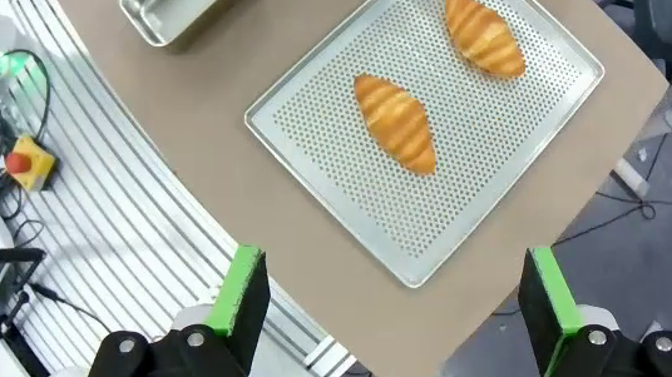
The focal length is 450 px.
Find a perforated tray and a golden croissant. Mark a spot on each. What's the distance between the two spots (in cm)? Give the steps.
Perforated tray: pixel (493, 124), depth ≈ 58.6 cm
Golden croissant: pixel (396, 120), depth ≈ 52.9 cm
Gap across the image ≈ 12.7 cm
Depth gap = 58.6 - 52.9 = 5.7 cm
Total distance = sqrt(gap across the image^2 + depth gap^2) = sqrt(12.7^2 + 5.7^2) = 13.9 cm
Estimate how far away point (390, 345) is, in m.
0.52
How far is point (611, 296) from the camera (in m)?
1.42
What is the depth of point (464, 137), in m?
0.58
